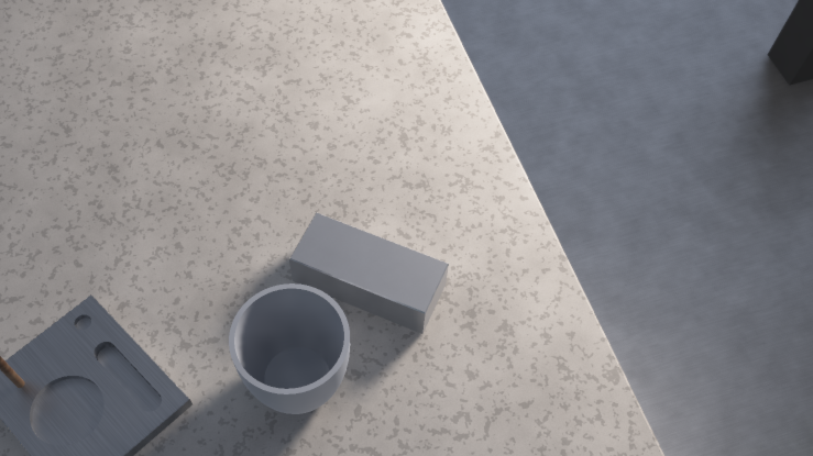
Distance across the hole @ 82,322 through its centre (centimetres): 1.1 centimeters
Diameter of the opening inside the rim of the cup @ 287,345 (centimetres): 6.2 centimeters
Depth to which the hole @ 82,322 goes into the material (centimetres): 0.4 centimeters
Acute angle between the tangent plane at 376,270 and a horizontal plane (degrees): 0 deg
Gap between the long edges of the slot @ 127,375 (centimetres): 1.4 centimeters
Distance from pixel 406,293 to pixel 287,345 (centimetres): 8.2 centimeters
